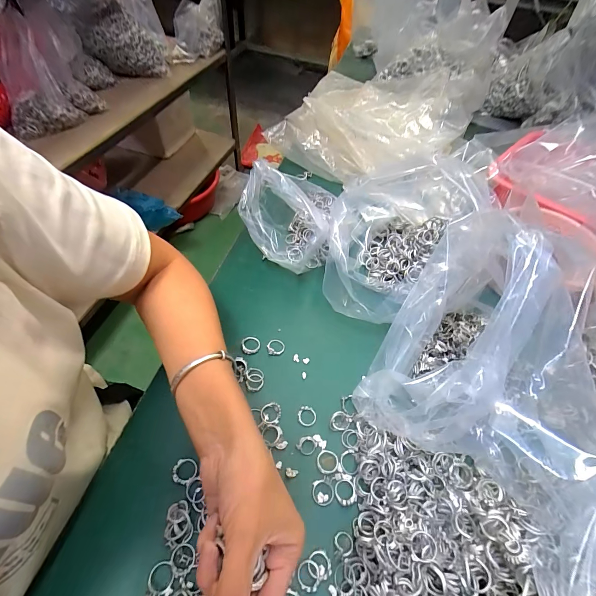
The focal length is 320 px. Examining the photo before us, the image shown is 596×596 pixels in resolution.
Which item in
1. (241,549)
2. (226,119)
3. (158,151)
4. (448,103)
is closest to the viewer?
(241,549)

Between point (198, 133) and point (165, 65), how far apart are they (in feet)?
1.31

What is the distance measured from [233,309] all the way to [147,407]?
0.523 ft

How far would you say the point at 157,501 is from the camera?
29.0 cm

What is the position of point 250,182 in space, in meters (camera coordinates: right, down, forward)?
(-0.070, -0.172, 0.472)

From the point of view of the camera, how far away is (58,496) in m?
0.22

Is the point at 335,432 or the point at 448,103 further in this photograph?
the point at 448,103

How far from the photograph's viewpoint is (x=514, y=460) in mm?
326

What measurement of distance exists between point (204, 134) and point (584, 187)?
4.734 feet

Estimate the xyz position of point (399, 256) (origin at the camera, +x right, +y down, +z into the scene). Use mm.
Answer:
(147, -60, 458)

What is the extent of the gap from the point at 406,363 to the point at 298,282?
18.6cm

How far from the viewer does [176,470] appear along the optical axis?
0.30 metres

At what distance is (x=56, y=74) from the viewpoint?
81.9 cm

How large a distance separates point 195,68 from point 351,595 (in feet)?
4.68

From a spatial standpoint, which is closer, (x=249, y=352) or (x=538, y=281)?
(x=538, y=281)

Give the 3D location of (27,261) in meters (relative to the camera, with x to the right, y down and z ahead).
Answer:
(-0.174, -0.023, 0.204)

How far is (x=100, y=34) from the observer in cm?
94.2

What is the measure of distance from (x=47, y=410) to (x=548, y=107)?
1.01 m

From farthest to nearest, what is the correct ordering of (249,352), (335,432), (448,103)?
1. (448,103)
2. (249,352)
3. (335,432)

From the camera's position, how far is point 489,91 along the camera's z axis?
30.45 inches

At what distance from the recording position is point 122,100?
3.319ft

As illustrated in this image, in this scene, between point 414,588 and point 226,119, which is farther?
point 226,119

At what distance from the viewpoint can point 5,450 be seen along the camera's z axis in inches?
6.75
